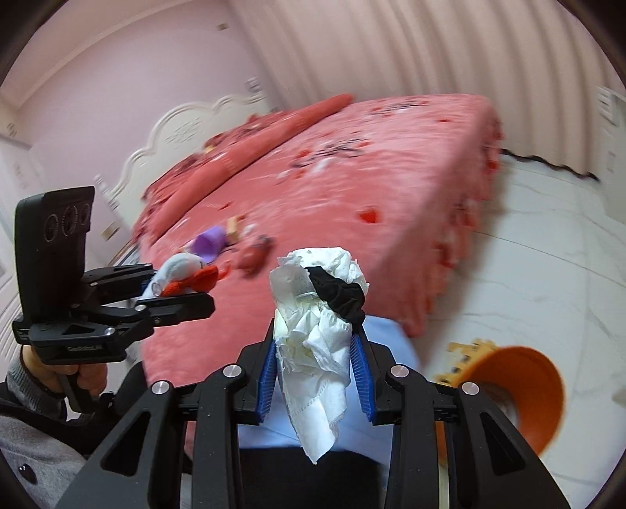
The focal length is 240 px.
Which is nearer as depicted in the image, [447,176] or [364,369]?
[364,369]

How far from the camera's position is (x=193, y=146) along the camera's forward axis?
1.908m

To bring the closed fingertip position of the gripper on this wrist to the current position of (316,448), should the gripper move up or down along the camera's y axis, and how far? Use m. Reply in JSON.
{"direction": "down", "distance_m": 0.041}

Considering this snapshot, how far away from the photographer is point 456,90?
1.090 meters

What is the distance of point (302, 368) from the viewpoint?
0.321 ft

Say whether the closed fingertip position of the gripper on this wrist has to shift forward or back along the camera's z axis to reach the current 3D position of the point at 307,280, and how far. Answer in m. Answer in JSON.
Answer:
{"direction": "back", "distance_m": 0.022}

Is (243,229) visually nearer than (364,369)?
No

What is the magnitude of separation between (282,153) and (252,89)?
1771 millimetres

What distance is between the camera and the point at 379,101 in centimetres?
125.2

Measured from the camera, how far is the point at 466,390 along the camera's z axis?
0.062 m

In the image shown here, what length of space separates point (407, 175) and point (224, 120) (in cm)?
226.1

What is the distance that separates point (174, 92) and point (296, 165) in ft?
6.420

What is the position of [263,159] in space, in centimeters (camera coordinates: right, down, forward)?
(-24.8, -55.0, 115.0)

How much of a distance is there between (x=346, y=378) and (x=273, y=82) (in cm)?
294.9

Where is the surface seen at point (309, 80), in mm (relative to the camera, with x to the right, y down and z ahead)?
(-25, -1794, 1842)

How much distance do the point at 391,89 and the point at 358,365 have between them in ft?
6.724

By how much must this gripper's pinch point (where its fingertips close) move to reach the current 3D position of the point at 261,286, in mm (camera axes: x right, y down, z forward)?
(-82, -4, 253)

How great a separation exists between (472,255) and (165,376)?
1.074 meters

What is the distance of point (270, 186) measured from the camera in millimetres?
737

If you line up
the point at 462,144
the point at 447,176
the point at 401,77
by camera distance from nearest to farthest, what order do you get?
the point at 447,176 < the point at 462,144 < the point at 401,77

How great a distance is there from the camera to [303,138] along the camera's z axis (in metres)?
1.143

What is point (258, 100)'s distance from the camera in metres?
2.140

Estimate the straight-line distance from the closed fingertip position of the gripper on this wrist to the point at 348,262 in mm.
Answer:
42

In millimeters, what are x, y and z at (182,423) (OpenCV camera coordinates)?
(-45, 56, 62)

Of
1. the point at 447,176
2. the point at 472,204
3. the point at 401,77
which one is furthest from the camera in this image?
the point at 401,77

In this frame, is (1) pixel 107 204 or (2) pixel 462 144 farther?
(1) pixel 107 204

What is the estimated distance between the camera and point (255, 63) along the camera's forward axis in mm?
1926
